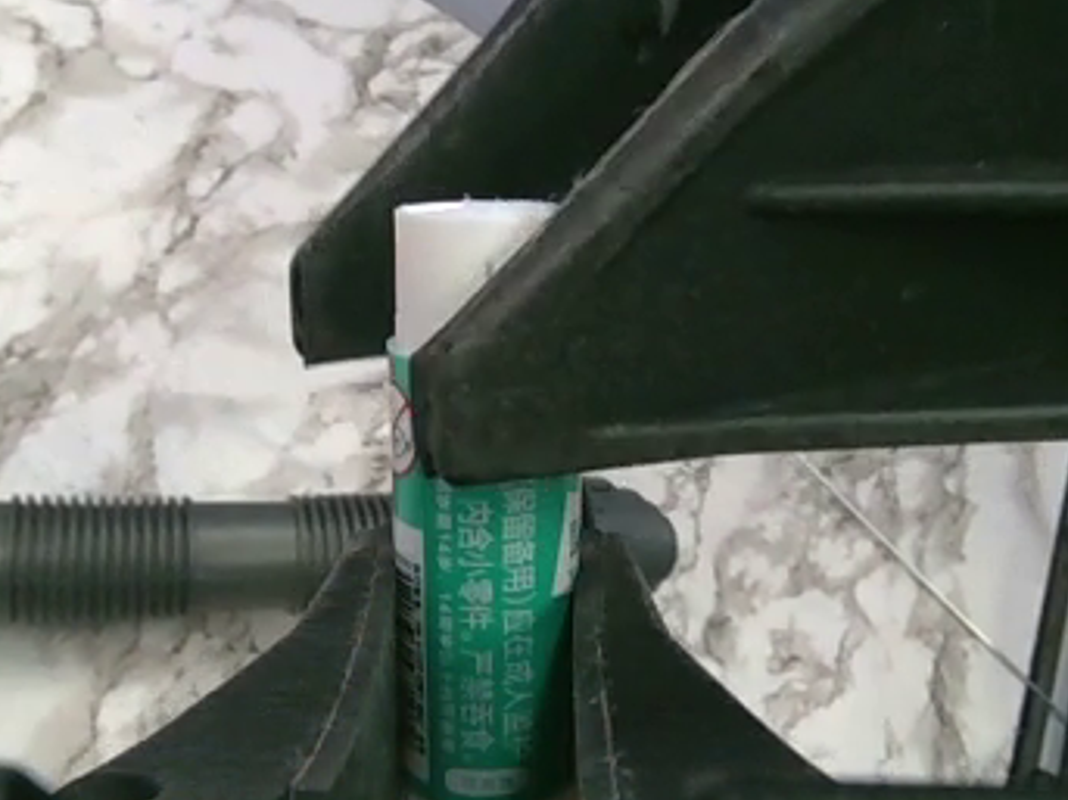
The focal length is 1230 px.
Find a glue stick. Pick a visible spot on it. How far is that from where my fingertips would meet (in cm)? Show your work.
Where the fingertips would meet: at (499, 562), depth ~ 14.9 cm
Glue stick: at (487, 549), depth ~ 11.8 cm
Forward = object depth - fingertip depth = 11.8 - 14.9 = -3.1 cm
Right of the fingertips ~ 0.0 cm
Down from the fingertips ~ -0.5 cm
Total distance = sqrt(forward**2 + right**2 + down**2) = sqrt((-3.1)**2 + 0.0**2 + (-0.5)**2) = 3.1 cm
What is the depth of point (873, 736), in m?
0.568
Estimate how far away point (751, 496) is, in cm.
62.9
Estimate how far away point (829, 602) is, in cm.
60.7
